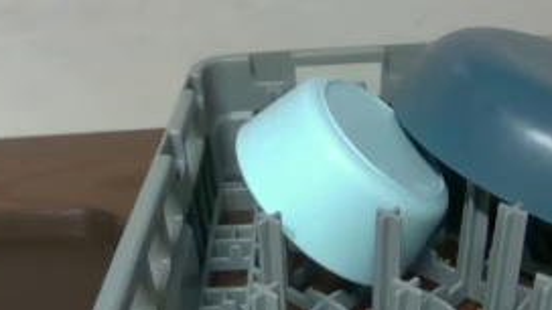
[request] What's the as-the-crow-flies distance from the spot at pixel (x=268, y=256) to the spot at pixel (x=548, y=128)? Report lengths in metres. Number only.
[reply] 0.142
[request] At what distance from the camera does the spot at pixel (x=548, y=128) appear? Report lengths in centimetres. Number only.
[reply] 31.1
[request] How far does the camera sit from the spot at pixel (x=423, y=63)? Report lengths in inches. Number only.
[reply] 15.1
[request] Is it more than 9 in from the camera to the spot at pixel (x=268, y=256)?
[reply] yes
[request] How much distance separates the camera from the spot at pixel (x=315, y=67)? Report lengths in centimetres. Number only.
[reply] 48.0
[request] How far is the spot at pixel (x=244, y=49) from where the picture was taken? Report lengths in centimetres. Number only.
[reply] 59.8
